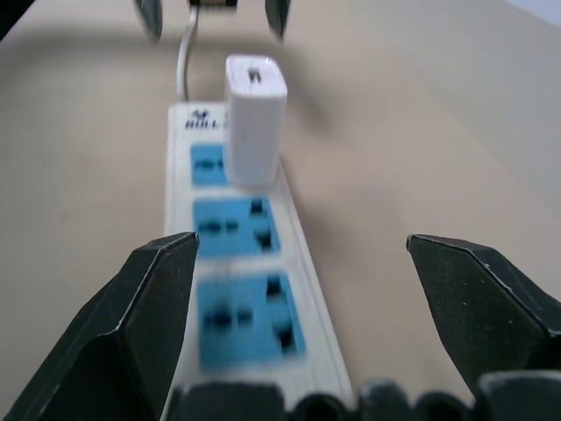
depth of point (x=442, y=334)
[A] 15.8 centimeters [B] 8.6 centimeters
B

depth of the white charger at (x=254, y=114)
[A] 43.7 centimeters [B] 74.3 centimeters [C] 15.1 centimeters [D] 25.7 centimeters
C

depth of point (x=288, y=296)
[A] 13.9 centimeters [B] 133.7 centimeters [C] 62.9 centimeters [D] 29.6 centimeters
A

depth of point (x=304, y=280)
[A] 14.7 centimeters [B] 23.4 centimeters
A

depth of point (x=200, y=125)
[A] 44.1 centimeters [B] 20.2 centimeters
B

